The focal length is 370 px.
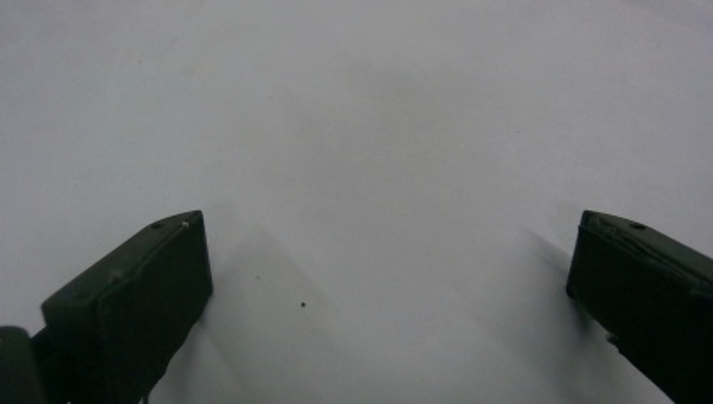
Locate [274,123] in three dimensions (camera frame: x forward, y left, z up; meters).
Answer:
(0.119, 0.026, 0.025)

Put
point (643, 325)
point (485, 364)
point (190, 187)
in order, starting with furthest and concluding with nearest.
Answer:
1. point (190, 187)
2. point (485, 364)
3. point (643, 325)

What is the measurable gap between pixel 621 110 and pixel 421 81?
0.067 meters

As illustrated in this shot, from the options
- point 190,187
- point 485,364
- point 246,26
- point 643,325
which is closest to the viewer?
point 643,325

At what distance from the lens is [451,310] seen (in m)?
0.093

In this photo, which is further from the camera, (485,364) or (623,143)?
(623,143)

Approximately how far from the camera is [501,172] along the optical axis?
110 millimetres

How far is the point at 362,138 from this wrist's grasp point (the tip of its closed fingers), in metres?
0.028

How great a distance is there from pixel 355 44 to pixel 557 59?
0.073 meters

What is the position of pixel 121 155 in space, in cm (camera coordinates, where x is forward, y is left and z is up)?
(11.5, 7.4, 1.4)

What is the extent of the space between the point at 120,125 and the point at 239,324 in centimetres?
7.9

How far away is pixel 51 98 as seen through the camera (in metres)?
0.126

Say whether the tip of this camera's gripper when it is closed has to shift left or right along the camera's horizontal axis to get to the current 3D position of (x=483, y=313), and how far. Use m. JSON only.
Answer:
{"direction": "right", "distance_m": 0.024}

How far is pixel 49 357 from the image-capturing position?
5.2 cm

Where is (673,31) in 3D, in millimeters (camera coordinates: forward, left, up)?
(136, -118, 64)

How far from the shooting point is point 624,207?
0.105 meters

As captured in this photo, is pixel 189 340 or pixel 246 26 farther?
pixel 246 26

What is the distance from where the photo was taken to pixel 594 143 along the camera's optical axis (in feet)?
0.376

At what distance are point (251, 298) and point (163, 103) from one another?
0.076 metres

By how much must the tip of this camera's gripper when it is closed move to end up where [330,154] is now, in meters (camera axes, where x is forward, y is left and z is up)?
(0.001, 0.017, 0.021)

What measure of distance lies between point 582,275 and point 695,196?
0.060 metres

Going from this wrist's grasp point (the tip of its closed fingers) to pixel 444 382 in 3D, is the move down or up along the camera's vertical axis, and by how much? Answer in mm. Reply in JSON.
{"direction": "down", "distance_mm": 36}

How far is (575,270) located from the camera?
8.1cm

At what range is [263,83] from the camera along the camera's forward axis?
0.127m

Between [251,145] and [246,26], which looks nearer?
[251,145]

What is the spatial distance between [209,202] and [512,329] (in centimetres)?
8.9

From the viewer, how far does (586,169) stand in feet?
0.363
